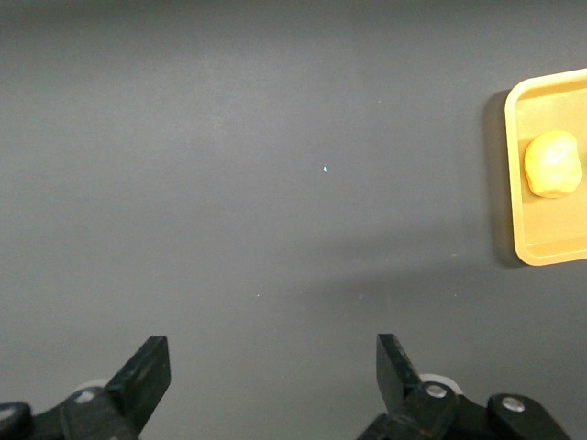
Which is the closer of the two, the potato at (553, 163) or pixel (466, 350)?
The potato at (553, 163) is the nearer one.

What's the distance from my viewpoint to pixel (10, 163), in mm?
About 523 mm from the camera.

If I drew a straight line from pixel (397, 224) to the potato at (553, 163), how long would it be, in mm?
Close to 216 mm.

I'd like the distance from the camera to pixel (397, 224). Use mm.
The depth is 531 mm.

